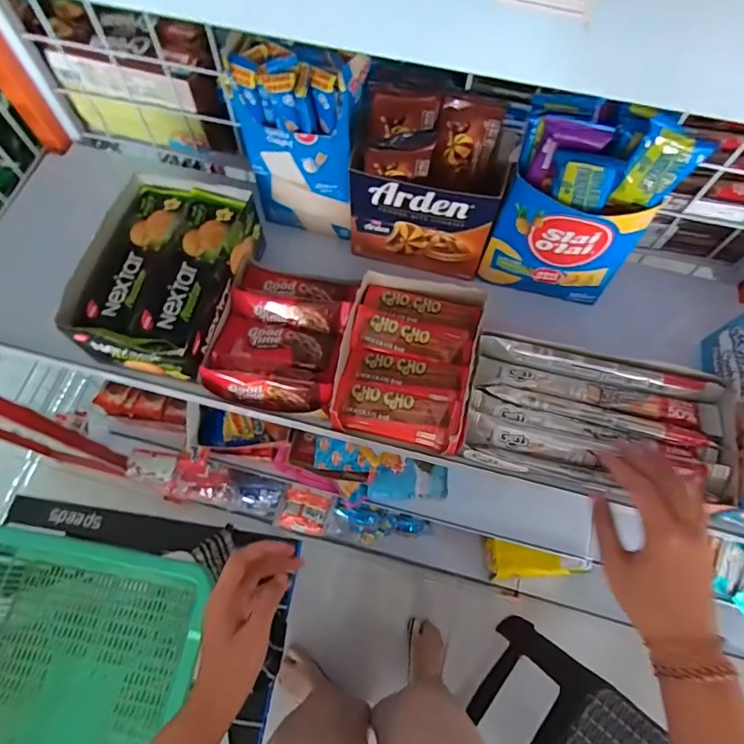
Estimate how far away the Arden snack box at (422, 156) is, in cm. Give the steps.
Opposite edges: (449, 74), (403, 265)
Actual size ≈ 19.6 cm
Apparent size = sqrt((449 - 403)^2 + (265 - 74)^2) = 196 px
Focal length ≈ 490 px
Depth = focal length * actual size / apparent size = 490 * 19.6 / 196 = 49.0 cm
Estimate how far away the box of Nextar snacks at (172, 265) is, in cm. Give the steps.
Opposite edges: (205, 184), (112, 364)
Actual size ≈ 20.4 cm
Apparent size = sqrt((205 - 112)^2 + (364 - 184)^2) = 203 px
Depth = focal length * actual size / apparent size = 490 * 20.4 / 203 = 49.2 cm
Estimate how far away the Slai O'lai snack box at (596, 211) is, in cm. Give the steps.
Opposite edges: (631, 105), (569, 301)
Actual size ≈ 19.0 cm
Apparent size = sqrt((631 - 569)^2 + (301 - 105)^2) = 206 px
Depth = focal length * actual size / apparent size = 490 * 19.0 / 206 = 45.2 cm
